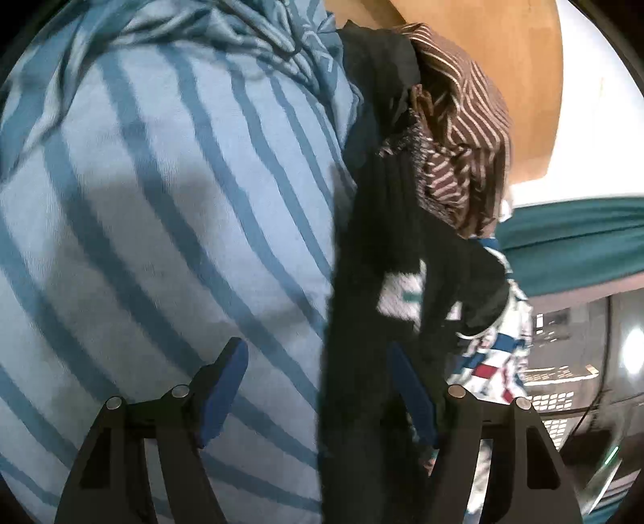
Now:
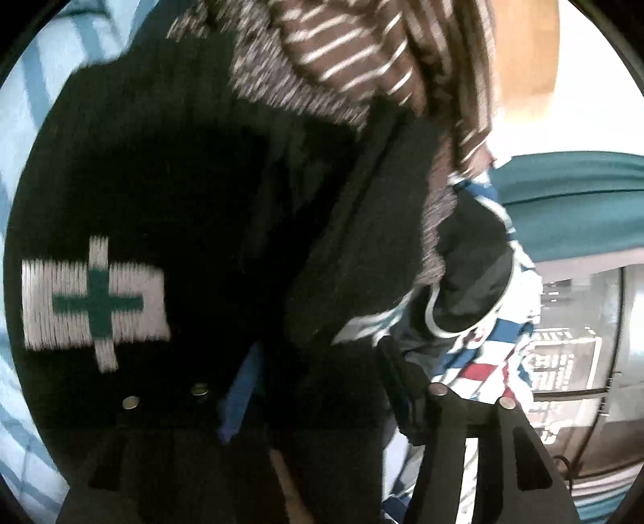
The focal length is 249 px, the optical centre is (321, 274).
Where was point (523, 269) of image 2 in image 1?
[517, 299]
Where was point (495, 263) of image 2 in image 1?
[495, 294]
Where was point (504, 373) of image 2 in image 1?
[504, 376]
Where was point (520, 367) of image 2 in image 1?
[516, 375]
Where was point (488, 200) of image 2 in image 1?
[492, 249]
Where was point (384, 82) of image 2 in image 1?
[456, 196]
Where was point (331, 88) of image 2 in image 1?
[436, 199]
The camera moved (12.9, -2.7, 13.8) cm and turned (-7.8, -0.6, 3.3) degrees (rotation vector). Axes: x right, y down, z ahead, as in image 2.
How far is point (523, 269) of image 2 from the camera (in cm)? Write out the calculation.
In image 1: (517, 299)
Lens distortion: too large to triangulate
Estimated depth ≈ 42.1 cm
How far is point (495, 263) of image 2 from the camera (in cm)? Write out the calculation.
In image 1: (495, 294)
Lens distortion: too large to triangulate
Estimated depth ≈ 32.5 cm
